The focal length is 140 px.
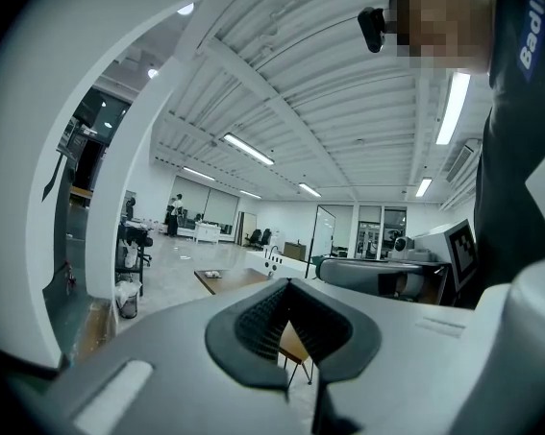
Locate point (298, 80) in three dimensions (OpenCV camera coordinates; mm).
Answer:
(268, -1613, 1266)

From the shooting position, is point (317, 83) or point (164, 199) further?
point (164, 199)

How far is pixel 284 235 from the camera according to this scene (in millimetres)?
5441

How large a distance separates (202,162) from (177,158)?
2.725ft

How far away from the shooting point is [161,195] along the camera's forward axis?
4894mm

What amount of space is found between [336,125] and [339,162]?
3.944ft

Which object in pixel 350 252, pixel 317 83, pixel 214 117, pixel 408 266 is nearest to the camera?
pixel 408 266

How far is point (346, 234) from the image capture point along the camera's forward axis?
4314mm

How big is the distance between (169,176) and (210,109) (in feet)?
13.387

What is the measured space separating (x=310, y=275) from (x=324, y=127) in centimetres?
256.3

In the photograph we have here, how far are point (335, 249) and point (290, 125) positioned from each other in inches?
157.97

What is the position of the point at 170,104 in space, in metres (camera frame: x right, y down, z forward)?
(-1.771, -1.852, 1.781)

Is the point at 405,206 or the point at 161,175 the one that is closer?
the point at 405,206

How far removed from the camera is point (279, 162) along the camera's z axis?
358.7cm

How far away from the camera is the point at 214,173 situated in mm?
4939

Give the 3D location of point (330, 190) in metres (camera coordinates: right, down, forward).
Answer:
(1.841, -0.858, 4.352)

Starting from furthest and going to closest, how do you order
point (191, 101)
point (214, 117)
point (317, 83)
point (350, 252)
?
point (350, 252)
point (214, 117)
point (191, 101)
point (317, 83)

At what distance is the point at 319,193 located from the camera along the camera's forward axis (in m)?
4.541

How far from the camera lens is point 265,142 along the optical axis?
2.790 meters

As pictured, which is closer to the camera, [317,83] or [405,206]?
[317,83]

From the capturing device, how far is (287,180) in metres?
4.669

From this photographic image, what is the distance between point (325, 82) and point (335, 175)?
2.232m

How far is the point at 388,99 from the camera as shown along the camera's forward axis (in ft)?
3.509
